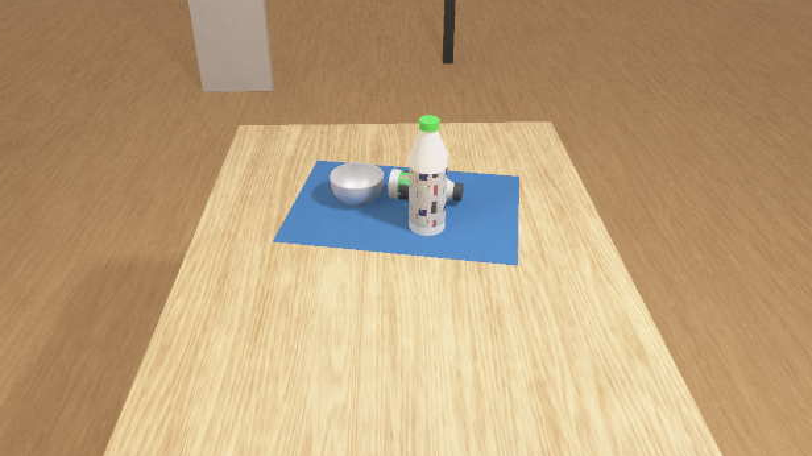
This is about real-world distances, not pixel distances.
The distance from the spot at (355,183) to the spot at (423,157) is 8 inches.
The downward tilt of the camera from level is 35°.
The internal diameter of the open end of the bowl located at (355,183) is 3 inches.
